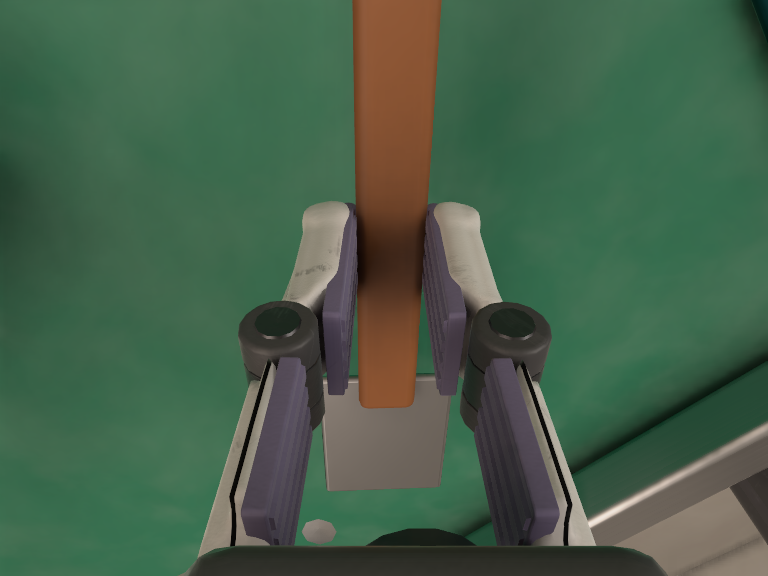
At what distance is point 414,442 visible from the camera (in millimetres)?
195

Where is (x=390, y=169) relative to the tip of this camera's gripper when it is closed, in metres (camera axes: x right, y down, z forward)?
(0.000, -0.024, -0.007)

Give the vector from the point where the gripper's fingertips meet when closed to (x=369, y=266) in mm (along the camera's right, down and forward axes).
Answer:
(-6, -2, 8)

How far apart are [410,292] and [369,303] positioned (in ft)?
0.038

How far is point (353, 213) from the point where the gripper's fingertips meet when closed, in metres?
0.018

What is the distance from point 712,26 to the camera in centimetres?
16.6

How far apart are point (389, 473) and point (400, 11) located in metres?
0.156

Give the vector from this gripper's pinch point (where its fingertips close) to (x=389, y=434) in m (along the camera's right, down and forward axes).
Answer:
(0.000, 0.054, 0.056)

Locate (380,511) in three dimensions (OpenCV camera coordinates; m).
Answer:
(-0.002, 0.122, 0.301)

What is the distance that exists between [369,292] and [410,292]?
11mm

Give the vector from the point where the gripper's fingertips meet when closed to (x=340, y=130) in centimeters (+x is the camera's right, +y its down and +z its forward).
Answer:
(-1.6, -4.7, 4.0)

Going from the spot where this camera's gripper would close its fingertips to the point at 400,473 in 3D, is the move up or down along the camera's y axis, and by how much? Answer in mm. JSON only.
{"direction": "down", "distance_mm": 72}

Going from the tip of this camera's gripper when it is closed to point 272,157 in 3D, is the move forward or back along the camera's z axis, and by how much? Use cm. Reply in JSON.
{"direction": "forward", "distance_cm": 4.4}

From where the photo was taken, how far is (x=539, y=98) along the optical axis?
0.575 feet

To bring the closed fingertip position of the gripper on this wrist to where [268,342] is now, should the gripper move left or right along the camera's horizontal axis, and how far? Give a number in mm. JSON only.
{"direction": "left", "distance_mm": 22}

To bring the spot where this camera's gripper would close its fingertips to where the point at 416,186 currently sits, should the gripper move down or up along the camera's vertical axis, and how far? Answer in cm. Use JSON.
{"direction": "up", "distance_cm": 2.1}

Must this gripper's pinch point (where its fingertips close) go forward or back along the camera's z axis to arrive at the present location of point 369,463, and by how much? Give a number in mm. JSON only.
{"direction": "forward", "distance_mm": 64}

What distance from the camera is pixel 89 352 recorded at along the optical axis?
22.1cm

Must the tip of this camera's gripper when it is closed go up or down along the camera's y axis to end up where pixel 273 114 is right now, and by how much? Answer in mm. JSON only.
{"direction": "up", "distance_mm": 51}

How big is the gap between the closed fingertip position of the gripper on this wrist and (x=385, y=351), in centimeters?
3.4
